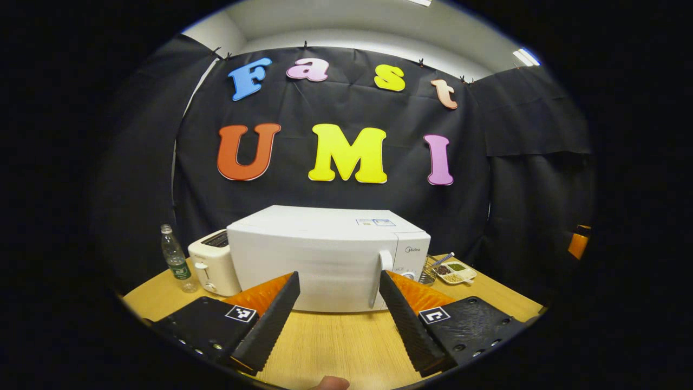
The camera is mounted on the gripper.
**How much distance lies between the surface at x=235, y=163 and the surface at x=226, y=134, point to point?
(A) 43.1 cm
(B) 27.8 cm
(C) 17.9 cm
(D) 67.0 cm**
C

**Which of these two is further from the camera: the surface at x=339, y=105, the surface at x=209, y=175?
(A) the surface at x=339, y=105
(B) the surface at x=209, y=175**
A

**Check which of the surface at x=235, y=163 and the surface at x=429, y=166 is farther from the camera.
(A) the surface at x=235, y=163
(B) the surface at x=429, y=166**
B

